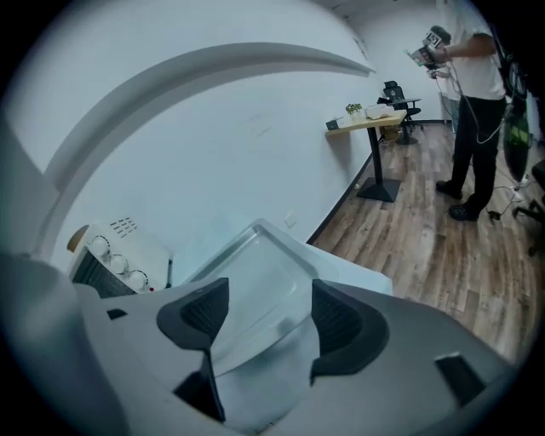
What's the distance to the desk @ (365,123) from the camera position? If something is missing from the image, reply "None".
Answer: 63.7 cm
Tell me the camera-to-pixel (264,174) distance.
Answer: 69.8 cm
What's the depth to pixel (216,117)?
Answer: 52.2 cm
